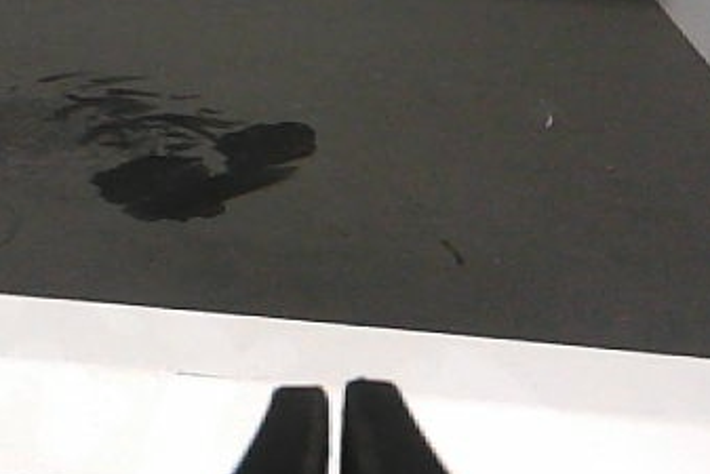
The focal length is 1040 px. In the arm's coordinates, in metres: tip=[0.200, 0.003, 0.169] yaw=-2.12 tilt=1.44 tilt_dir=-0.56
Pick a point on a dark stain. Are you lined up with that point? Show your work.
Dark stain: at (186, 175)
Where the gripper would land, going straight down: below the picture
Offset right in the picture ≈ -0.045 m
Offset up in the picture ≈ 0.259 m
Picture right, in the arm's axes = (cos(yaw), sin(yaw)) = (cos(-2.12), sin(-2.12)) = (-0.522, -0.853)
Picture up, in the arm's axes = (-sin(yaw), cos(yaw)) = (0.853, -0.522)
Move = offset right * picture right + offset up * picture up = -0.045 * (-0.522, -0.853) + 0.259 * (0.853, -0.522) = (0.244, -0.097) m
Goal = tip + move = (0.200, 0.003) + (0.244, -0.097) = (0.444, -0.094) m
Length of the move = sqrt(0.244^2 + (-0.097)^2) = 0.263 m
Lined up (within 0.02 m)? 0.263 >= 0.02, so no
